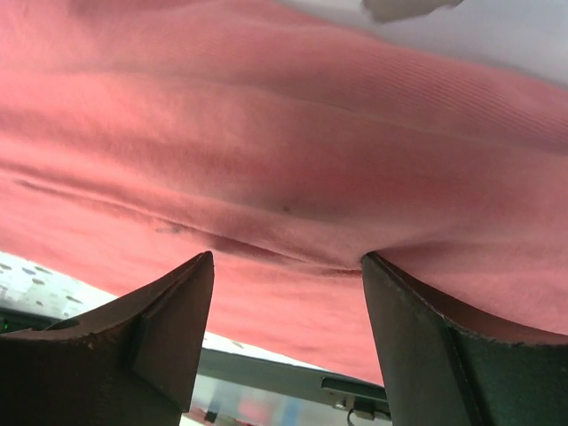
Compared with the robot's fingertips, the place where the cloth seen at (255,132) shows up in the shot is higher.
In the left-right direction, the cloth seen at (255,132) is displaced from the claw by 1 centimetre to the left.
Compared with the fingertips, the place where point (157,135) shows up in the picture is higher.
